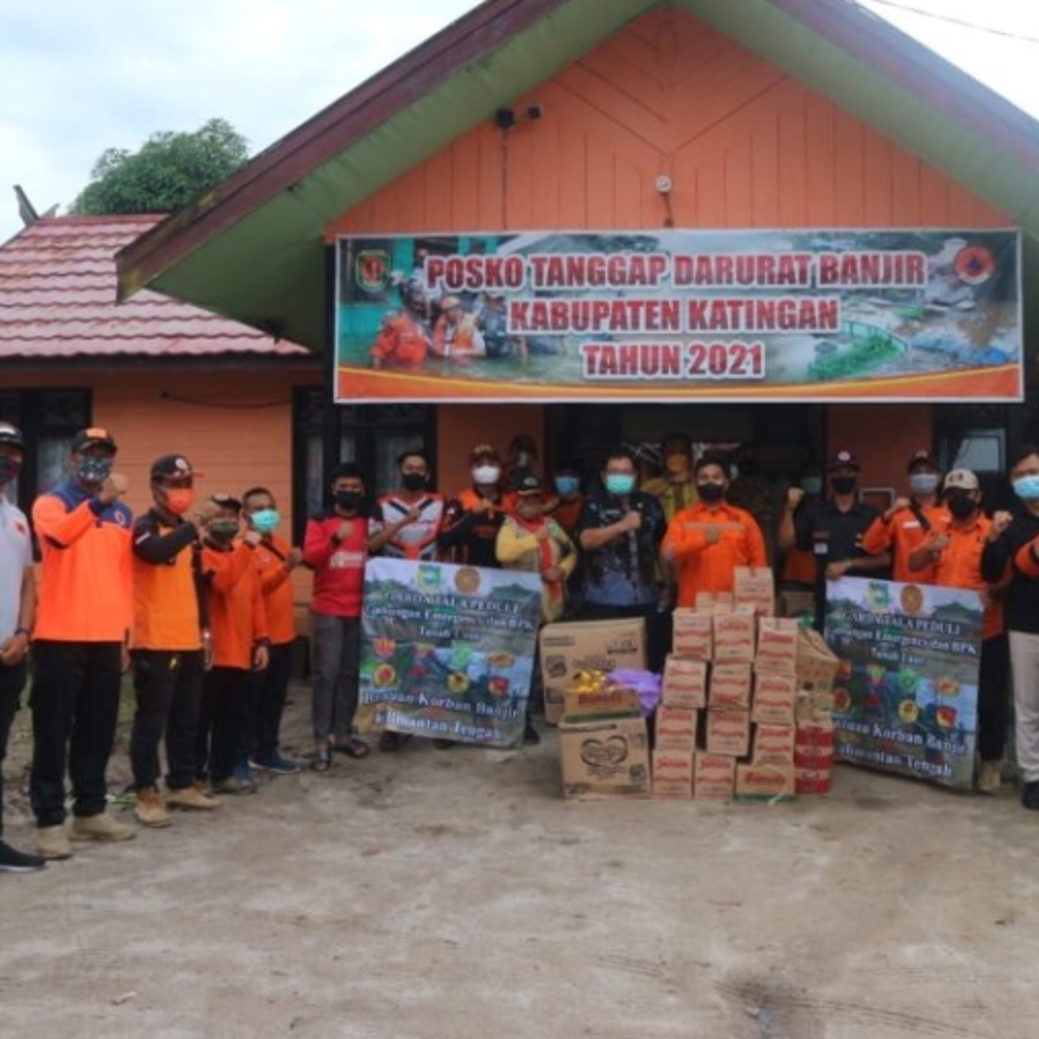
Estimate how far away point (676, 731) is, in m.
6.176
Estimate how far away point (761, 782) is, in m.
6.133
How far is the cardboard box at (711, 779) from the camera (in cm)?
616.8
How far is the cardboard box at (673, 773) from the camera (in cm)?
616.4
